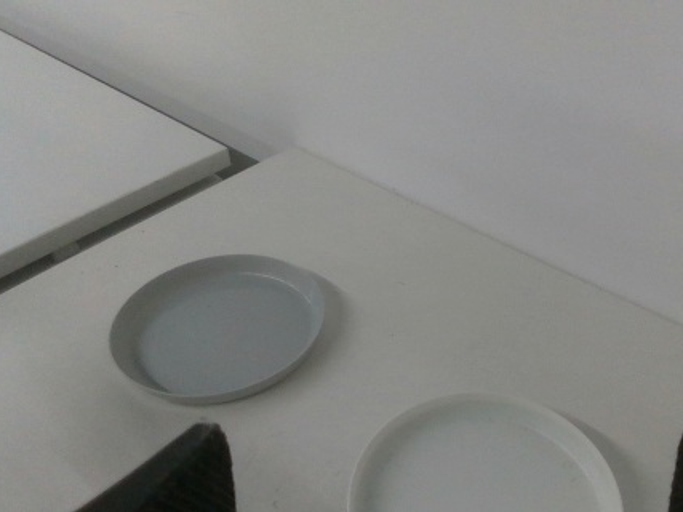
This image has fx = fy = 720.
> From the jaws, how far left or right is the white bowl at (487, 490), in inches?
1.8 in to the right
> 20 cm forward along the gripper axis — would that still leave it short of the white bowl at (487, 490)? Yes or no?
Yes
